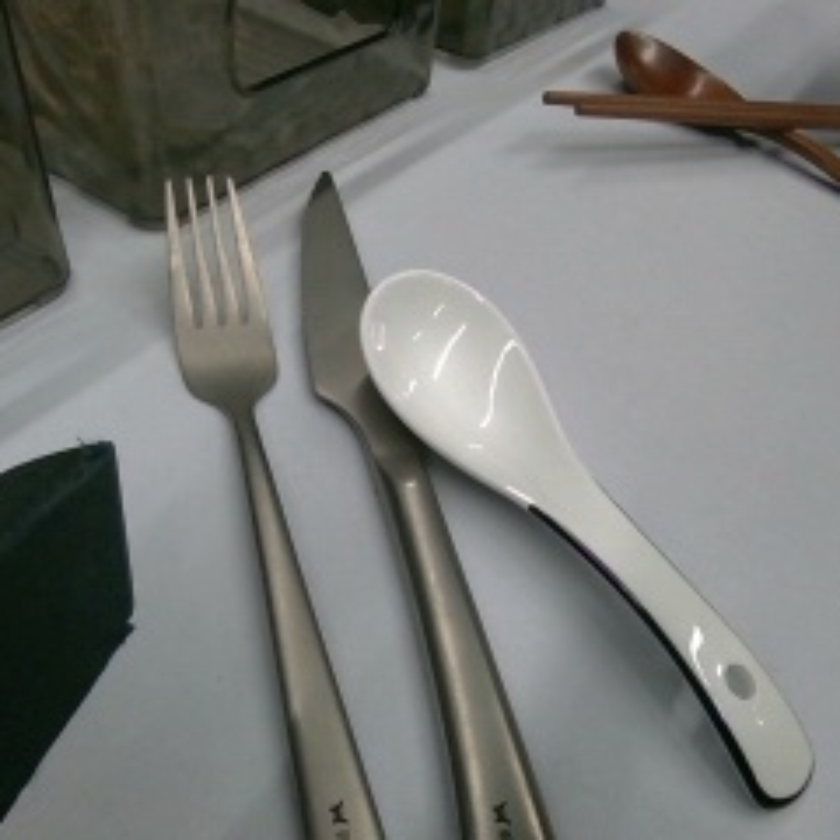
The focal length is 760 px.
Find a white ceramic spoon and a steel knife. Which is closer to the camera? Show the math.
White ceramic spoon: pixel (456, 376), depth ≈ 17.8 cm
Steel knife: pixel (435, 568), depth ≈ 15.3 cm
Compare the depths: 15.3 < 17.8
Closer: steel knife
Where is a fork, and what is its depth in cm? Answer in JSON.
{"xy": [222, 334], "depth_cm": 19.4}
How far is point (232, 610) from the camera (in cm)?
14.8
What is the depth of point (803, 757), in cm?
13.8
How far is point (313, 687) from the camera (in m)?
0.135
